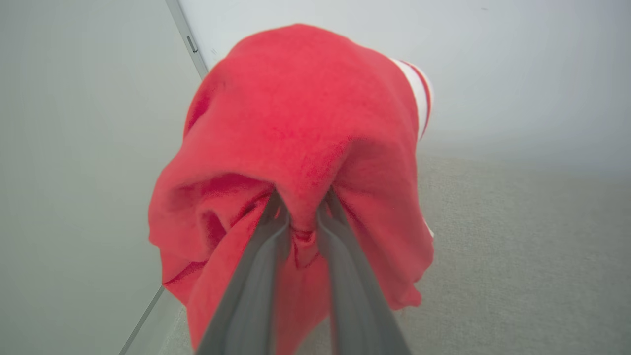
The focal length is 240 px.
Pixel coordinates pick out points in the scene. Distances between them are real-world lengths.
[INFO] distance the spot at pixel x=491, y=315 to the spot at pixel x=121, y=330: 624 millimeters
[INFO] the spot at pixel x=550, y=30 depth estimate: 327 millimeters
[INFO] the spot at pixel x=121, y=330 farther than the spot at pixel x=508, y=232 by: 178 millimeters
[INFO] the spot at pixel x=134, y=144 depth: 425 millimeters
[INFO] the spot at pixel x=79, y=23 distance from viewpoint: 315 millimeters
